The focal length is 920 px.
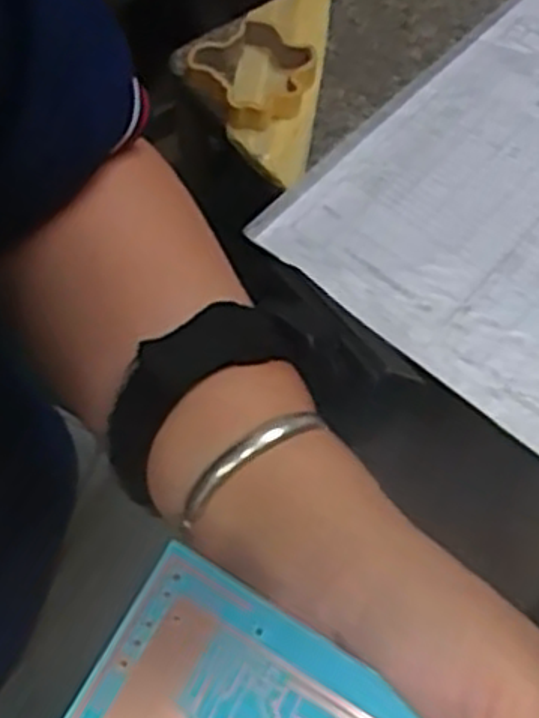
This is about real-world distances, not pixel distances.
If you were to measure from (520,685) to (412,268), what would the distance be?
316 millimetres

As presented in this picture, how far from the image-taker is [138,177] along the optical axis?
13.29 inches

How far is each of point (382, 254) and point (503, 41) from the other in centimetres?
20.4

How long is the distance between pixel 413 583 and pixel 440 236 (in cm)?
31.4

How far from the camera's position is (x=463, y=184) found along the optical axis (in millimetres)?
550

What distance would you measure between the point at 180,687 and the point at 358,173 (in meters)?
0.370

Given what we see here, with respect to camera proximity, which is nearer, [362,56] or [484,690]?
[484,690]

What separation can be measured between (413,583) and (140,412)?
0.336ft

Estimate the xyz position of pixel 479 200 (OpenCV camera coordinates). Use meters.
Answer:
(0.124, -0.095, 0.545)

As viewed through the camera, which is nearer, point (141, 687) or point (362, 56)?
point (141, 687)

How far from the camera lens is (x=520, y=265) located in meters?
0.525

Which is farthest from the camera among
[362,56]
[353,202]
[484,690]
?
[362,56]

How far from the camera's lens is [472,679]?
0.229 metres

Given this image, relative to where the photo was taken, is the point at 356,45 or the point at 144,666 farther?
the point at 356,45

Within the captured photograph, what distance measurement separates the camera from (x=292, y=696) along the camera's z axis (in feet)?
0.800

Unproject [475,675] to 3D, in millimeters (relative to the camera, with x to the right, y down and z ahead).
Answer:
(47, 72, 229)

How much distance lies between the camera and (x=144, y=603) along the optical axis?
255mm

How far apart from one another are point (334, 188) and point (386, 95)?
9.0 cm

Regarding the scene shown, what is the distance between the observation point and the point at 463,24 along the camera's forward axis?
2.035 ft

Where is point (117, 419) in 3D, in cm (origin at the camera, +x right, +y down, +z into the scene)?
(-5.0, 1.9, 30.7)

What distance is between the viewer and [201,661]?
24.8cm

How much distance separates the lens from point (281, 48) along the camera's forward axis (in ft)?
1.928

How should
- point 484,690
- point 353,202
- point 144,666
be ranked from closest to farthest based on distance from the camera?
1. point 484,690
2. point 144,666
3. point 353,202
